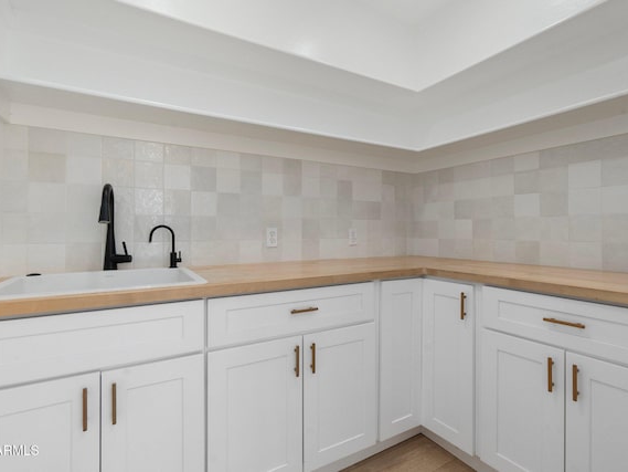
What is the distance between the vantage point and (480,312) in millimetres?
1491

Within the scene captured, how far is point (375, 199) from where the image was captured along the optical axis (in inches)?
94.6

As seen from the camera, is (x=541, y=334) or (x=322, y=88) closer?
(x=541, y=334)

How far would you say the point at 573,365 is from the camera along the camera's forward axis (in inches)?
46.3

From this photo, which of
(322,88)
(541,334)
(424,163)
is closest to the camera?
(541,334)

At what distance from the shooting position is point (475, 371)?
1.51 meters

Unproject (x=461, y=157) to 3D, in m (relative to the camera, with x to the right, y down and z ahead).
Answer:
(1.00, -0.53, 2.22)

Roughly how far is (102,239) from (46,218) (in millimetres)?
227

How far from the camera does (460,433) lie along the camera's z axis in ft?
5.14

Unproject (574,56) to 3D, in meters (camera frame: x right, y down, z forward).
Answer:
(1.25, -0.86, 1.58)

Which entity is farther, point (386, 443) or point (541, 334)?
point (386, 443)

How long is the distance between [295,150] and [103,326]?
144 centimetres

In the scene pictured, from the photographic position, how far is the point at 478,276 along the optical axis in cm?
147

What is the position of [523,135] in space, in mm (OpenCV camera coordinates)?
(1188, -570, 1858)

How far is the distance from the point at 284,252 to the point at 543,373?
138 cm

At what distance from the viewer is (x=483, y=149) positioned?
209 cm

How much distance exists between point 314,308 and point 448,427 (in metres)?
0.95

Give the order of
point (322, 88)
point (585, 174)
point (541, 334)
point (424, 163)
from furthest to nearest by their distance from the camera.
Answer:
1. point (424, 163)
2. point (322, 88)
3. point (585, 174)
4. point (541, 334)

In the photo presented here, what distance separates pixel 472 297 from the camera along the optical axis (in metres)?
1.53

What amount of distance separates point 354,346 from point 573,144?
1.53 metres

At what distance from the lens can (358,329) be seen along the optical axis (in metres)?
1.53

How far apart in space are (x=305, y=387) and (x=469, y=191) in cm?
163

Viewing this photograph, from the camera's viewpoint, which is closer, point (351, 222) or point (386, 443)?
point (386, 443)
